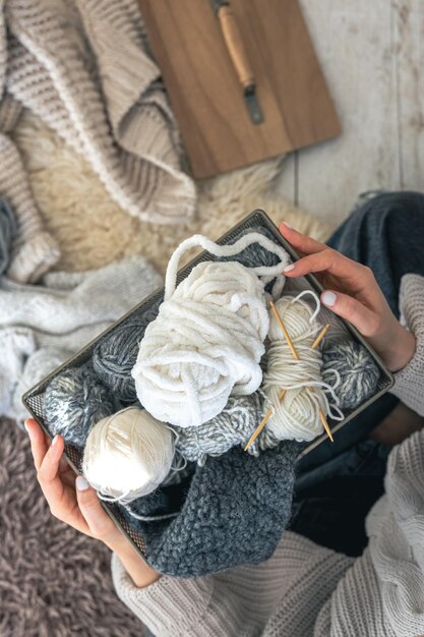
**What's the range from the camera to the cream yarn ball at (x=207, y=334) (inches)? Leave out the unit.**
38.3

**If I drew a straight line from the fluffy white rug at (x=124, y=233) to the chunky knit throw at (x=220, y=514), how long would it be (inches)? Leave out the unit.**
28.7

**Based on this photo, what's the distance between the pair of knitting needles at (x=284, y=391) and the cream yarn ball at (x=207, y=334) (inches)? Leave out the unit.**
4.3

